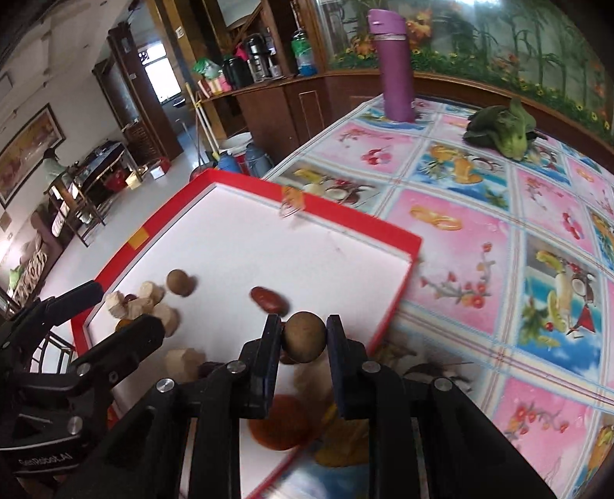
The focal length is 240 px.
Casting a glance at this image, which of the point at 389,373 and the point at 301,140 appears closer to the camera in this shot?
the point at 389,373

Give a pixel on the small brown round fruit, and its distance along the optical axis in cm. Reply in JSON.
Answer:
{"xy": [303, 337], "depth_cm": 10.5}

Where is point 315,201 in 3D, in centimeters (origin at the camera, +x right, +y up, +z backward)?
(0.8, 4.2, -20.4)

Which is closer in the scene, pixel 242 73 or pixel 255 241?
pixel 255 241

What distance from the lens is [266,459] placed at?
10.1 cm

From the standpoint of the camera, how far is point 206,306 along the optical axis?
179mm

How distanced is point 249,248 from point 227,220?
55 mm

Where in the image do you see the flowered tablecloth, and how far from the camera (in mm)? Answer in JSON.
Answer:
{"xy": [481, 238], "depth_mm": 178}

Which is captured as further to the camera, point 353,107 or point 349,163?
point 353,107

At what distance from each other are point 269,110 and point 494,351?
1.555 metres

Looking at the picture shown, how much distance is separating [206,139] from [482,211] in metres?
2.166

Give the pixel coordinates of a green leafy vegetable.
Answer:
(504, 131)

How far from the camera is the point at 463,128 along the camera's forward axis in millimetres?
326

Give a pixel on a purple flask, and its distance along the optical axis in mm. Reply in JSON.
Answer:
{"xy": [396, 67], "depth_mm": 300}

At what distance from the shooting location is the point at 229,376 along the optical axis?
0.070 metres

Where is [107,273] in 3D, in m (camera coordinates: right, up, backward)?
(-0.227, -0.024, -0.202)

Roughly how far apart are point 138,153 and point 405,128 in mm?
4563

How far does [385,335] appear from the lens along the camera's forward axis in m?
0.148

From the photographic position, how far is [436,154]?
0.279m

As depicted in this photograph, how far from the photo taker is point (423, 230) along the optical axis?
0.653 ft

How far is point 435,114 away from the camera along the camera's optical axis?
38.1 centimetres
